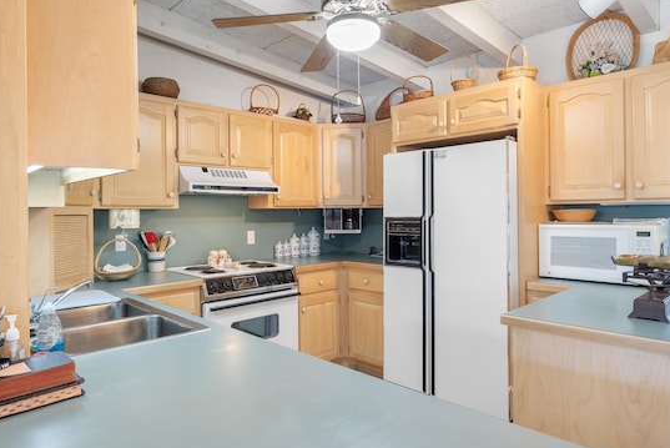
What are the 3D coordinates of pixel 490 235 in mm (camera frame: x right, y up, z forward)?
(928, -67, 2675)

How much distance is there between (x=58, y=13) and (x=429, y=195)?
7.38 feet

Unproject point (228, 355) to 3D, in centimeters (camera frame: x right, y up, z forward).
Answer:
(-33, -40, 134)

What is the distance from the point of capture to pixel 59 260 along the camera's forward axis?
237 cm

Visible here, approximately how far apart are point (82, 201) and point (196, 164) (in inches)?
32.1

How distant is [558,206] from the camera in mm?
3079

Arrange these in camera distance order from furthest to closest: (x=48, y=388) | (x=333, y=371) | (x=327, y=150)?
(x=327, y=150) → (x=333, y=371) → (x=48, y=388)

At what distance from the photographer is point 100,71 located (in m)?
1.23

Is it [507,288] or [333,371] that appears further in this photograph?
[507,288]

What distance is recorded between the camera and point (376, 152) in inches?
154

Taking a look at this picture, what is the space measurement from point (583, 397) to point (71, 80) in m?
2.14

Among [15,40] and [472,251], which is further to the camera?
[472,251]

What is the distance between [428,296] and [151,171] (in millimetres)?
2045

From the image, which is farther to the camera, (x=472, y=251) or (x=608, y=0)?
(x=472, y=251)

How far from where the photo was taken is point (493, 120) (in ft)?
9.27

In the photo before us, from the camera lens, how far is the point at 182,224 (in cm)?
348

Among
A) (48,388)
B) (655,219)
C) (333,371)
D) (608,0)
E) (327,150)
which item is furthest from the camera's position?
(327,150)

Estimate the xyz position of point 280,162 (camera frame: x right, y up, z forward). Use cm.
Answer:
(-46, 51, 371)

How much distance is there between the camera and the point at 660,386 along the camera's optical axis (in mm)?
1640

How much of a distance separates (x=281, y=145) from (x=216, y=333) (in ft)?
7.87

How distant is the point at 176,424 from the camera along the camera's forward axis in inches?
35.5

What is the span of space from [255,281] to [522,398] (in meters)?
1.85

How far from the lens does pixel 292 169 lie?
3795 mm
